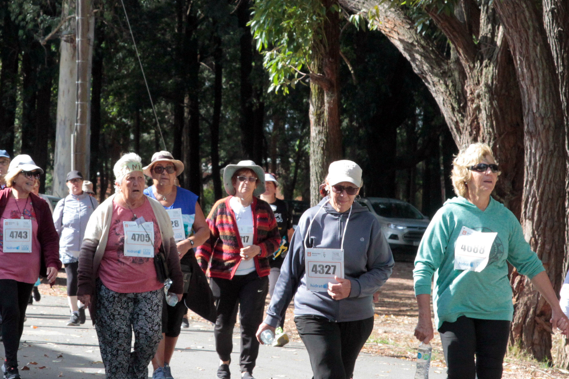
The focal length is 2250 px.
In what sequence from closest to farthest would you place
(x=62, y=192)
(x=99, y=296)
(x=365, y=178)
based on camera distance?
(x=99, y=296)
(x=62, y=192)
(x=365, y=178)

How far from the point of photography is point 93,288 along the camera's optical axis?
15681mm

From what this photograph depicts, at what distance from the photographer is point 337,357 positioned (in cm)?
1241

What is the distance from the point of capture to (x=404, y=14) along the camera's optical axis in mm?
28211

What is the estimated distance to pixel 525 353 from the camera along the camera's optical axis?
23.0 m

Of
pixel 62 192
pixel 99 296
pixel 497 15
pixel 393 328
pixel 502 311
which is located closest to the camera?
pixel 502 311

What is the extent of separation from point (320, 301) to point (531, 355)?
10673 millimetres

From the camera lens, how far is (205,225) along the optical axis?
18011mm

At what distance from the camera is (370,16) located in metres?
27.3

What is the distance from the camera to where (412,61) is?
27.6 metres

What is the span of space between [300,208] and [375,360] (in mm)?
52530

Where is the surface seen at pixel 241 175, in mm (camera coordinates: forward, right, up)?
(18610, -354, 118)

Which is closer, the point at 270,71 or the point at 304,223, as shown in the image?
the point at 304,223

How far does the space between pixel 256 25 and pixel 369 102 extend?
38.4 metres

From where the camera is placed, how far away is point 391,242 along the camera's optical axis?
198ft

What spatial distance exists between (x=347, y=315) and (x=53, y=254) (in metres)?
6.03

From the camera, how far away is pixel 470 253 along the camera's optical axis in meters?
12.2

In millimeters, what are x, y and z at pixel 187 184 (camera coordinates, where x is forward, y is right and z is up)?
(78558, -3388, 170)

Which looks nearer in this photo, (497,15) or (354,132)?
(497,15)

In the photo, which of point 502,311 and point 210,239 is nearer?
point 502,311

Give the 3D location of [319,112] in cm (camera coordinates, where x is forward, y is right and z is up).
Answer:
(2831, 44, 97)

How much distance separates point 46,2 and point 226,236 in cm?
3632

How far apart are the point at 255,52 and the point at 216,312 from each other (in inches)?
2266
